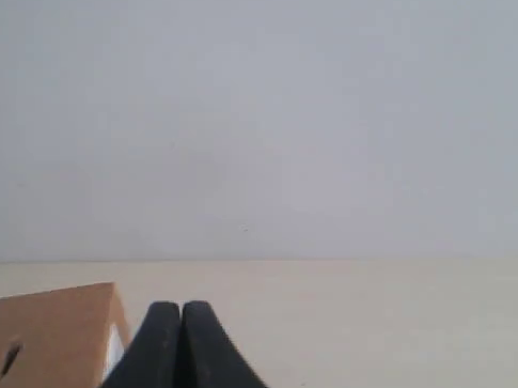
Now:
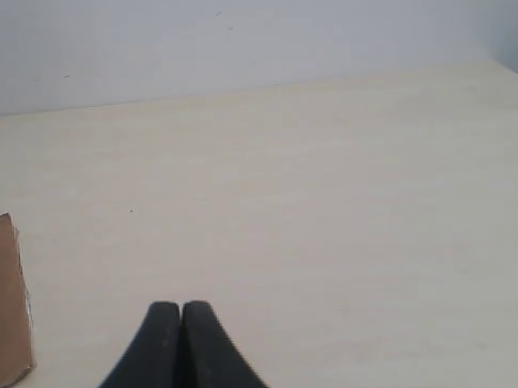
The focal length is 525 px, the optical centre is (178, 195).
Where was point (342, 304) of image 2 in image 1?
out of view
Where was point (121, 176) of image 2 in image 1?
[294, 344]
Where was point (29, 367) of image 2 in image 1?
out of view
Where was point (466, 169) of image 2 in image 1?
out of view
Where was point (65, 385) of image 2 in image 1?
out of view
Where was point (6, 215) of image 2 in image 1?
hidden
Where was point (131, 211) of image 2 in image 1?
[304, 386]
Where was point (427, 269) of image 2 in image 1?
out of view
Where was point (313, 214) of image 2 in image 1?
out of view
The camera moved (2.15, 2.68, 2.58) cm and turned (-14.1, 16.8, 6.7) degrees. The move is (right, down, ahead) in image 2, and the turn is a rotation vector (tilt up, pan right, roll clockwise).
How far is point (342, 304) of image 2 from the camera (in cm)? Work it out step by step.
Same point in image 1: out of view, so can't triangulate
Depth by eye ≈ 35.6 cm
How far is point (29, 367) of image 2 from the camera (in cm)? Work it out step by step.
Same point in image 1: out of view, so can't triangulate
Depth by eye ≈ 33.5 cm
